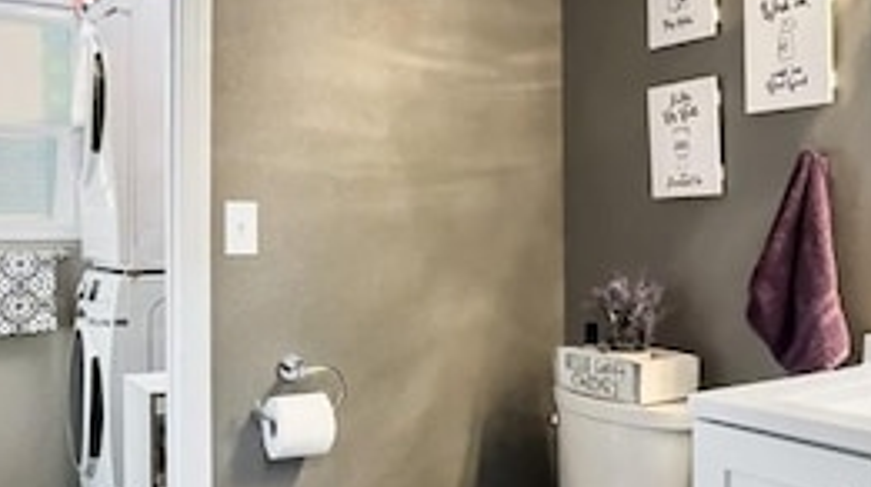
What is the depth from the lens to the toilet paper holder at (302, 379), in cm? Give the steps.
Edges: (262, 394), (347, 394)
Real size parallel to the image plane ≈ 20.0 cm
Size in pixels = 347 − 262 = 85 px
Focal length ≈ 880 px
Depth = focal length × real size / size in pixels = 880 × 20.0 / 85 = 207.1 cm
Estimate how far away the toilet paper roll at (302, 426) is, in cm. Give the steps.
Edges: (258, 425), (338, 425)
Real size parallel to the image plane ≈ 17.9 cm
Size in pixels = 338 − 258 = 80 px
Depth = focal length × real size / size in pixels = 880 × 17.9 / 80 = 196.9 cm
